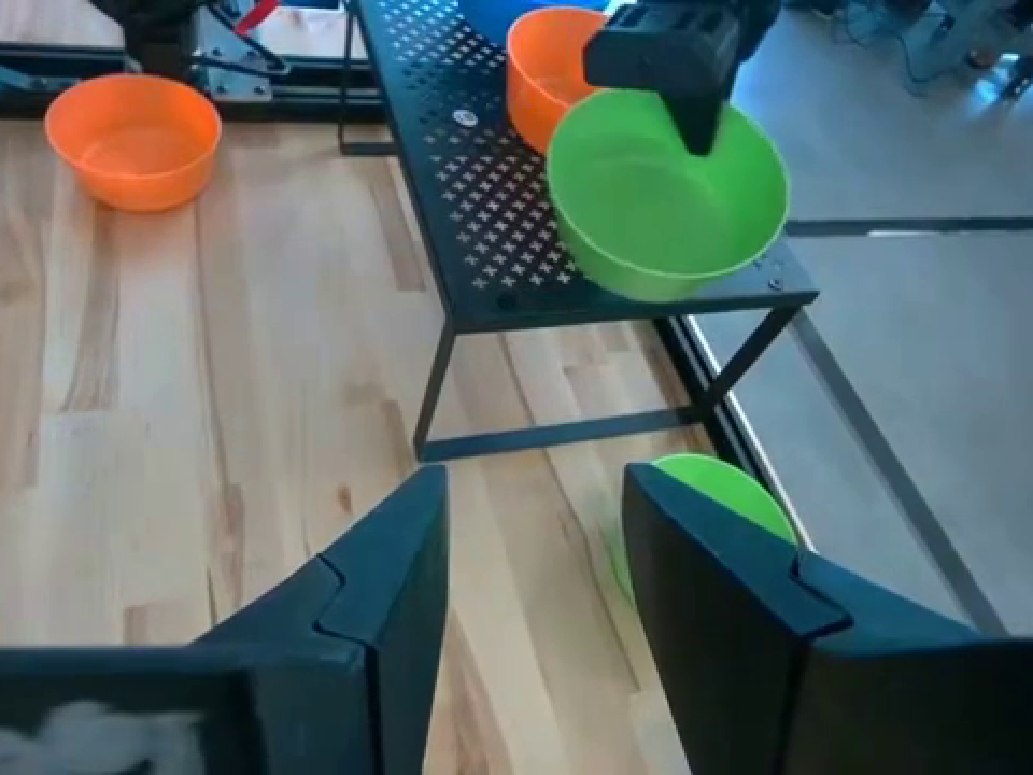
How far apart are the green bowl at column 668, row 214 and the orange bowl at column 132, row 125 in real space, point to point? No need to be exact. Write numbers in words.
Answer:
Four hundred thirty-eight millimetres
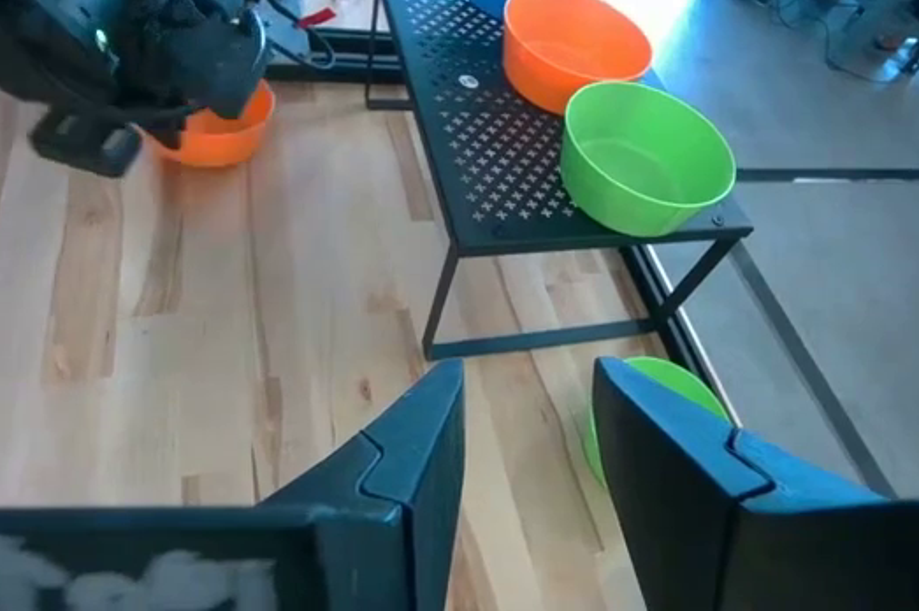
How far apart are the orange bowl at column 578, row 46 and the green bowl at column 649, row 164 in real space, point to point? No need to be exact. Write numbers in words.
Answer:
One hundred twenty-three millimetres
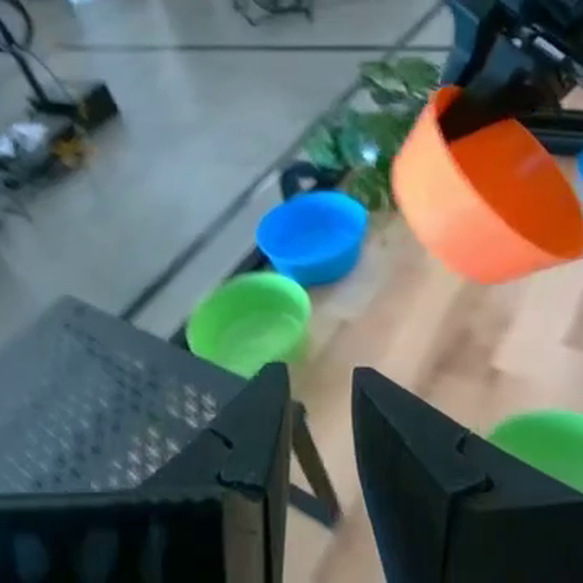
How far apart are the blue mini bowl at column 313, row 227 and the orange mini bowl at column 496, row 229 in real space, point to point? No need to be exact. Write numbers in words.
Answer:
Three hundred fifty-nine millimetres
